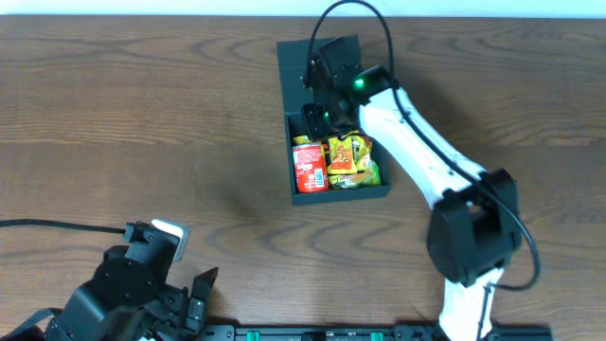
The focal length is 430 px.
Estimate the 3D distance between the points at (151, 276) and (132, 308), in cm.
3.9
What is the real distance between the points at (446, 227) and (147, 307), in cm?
31.2
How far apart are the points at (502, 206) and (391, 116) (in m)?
0.171
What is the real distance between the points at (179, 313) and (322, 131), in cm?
39.3
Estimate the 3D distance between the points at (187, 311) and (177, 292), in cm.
4.4
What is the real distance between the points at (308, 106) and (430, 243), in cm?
33.4
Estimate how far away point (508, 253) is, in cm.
50.7
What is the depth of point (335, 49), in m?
0.648
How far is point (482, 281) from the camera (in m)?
0.533
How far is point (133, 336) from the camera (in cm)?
44.4
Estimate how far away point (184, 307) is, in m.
0.487
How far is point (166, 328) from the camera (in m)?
0.504
